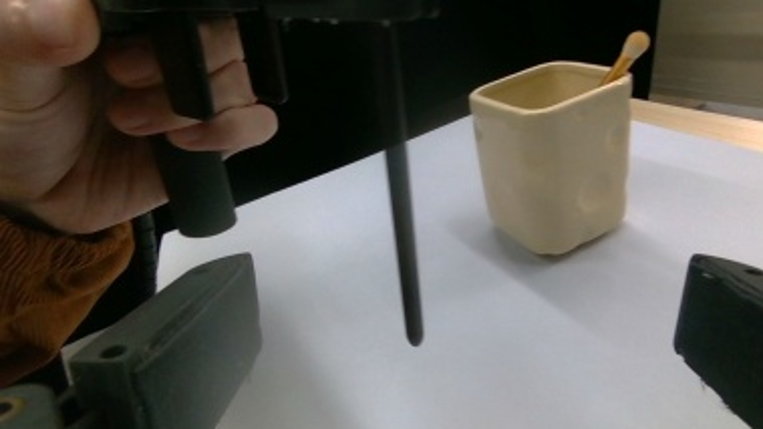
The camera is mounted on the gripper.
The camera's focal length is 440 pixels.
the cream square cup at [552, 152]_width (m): 0.096
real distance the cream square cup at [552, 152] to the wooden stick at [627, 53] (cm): 7.2
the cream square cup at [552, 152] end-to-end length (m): 0.139
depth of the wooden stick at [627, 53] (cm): 25.6
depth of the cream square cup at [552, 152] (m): 0.259
